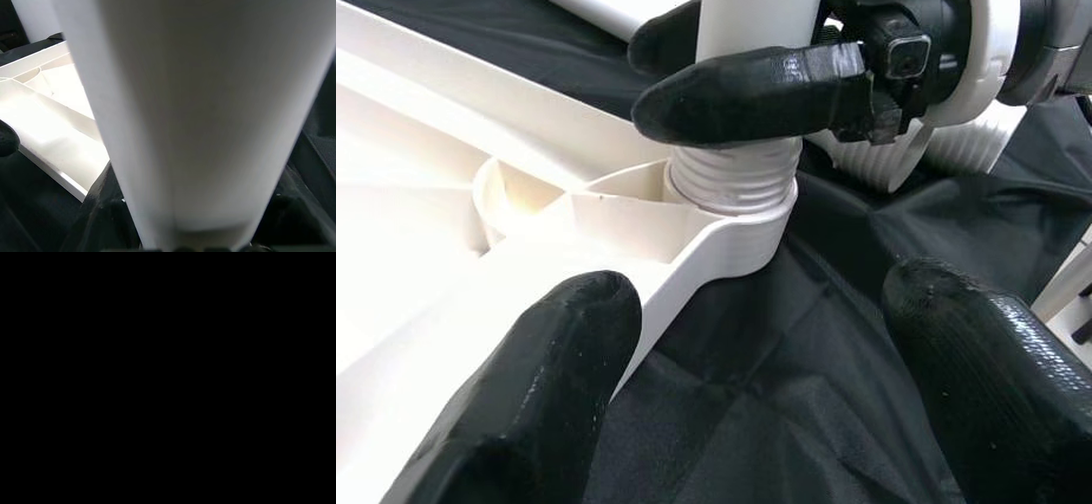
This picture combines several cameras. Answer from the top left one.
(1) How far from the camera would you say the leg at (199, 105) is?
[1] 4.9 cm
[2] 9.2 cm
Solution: [1]
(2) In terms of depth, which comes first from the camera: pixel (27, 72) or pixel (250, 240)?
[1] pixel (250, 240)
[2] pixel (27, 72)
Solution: [1]
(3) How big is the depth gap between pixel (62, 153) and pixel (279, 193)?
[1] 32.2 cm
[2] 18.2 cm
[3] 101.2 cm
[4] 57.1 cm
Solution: [2]
